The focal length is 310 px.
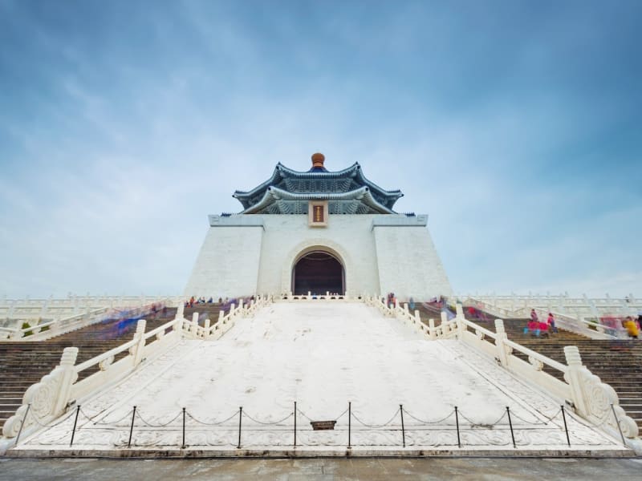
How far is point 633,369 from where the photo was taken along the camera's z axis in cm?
679

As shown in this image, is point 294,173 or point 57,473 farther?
point 294,173

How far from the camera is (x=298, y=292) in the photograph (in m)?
32.9

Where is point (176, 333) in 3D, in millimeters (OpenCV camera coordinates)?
(-4363, 2816, 9297)

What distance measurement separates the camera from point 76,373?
563cm

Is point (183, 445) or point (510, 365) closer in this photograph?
point (183, 445)

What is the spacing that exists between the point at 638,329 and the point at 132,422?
14.6 meters

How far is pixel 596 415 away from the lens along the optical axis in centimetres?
488

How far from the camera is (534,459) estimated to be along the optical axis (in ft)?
13.1

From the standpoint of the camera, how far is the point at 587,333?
10.9 meters

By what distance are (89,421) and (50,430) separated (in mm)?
471

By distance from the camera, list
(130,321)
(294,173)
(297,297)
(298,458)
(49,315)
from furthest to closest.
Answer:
1. (294,173)
2. (297,297)
3. (49,315)
4. (130,321)
5. (298,458)

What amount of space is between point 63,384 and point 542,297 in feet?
62.8

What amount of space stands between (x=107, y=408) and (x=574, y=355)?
823 cm

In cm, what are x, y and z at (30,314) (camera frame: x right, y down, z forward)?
(-1442, 369, 1534)

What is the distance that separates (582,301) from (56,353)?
20.7 m

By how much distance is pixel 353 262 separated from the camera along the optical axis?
24.7 m

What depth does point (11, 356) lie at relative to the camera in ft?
25.2

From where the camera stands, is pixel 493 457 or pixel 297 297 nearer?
pixel 493 457

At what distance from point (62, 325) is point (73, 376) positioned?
8.79m

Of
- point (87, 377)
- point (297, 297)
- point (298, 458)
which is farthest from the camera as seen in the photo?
point (297, 297)

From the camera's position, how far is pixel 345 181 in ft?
94.8

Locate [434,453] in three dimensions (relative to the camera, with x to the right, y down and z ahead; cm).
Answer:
(150, 281, 407)
